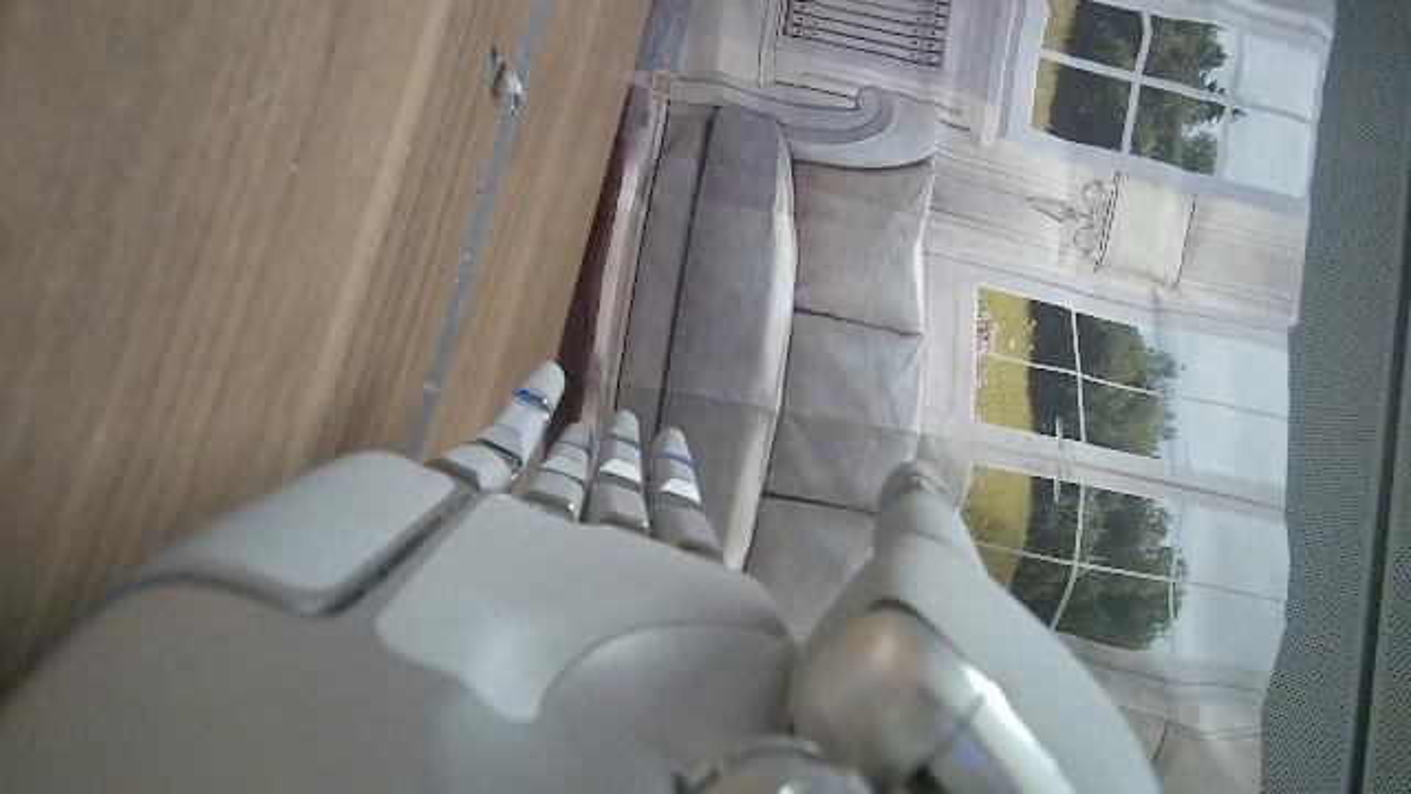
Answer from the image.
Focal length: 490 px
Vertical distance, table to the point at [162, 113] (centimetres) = 0.0
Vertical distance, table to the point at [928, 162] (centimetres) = 34.2
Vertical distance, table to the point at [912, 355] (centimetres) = 36.1
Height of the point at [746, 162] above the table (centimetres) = 14.3
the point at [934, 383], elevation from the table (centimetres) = 38.9
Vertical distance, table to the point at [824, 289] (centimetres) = 25.4
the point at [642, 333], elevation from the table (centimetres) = 7.9
